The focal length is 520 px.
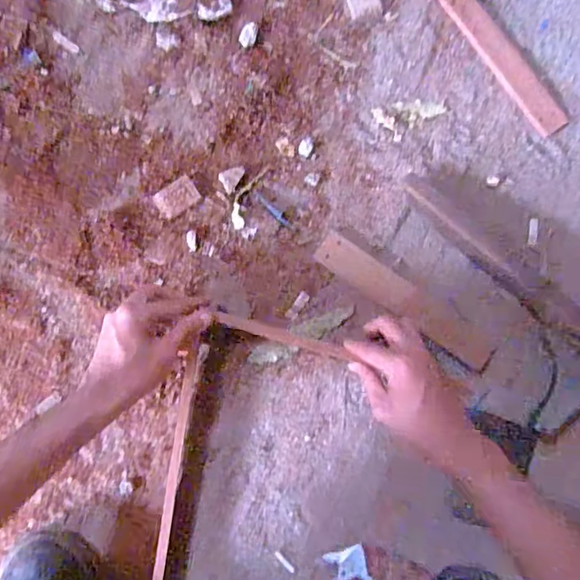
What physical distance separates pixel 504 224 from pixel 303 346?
260mm

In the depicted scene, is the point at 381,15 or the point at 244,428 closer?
the point at 244,428

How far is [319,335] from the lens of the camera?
1.836 ft

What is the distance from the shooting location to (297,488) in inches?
21.29

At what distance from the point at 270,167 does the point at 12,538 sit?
0.46 meters

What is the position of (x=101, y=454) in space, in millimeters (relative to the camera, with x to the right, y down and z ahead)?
(-193, 167, 526)

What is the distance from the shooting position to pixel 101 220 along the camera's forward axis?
0.55 m

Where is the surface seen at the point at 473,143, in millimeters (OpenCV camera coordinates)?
(209, -168, 603)

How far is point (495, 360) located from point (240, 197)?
0.32 meters

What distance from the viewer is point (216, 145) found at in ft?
1.86

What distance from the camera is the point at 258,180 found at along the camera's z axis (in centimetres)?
57.0

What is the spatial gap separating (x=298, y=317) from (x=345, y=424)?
0.12 metres

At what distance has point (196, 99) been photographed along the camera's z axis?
0.58 m

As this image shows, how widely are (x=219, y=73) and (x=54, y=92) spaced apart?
0.19m

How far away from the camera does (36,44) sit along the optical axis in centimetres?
56.6

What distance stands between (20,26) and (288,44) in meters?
0.30

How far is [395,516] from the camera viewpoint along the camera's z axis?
1.772 ft

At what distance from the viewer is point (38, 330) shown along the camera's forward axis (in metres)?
0.54

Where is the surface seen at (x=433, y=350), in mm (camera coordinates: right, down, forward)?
(152, 64, 568)

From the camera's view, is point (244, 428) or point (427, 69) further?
point (427, 69)

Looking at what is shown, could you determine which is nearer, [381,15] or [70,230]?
[70,230]
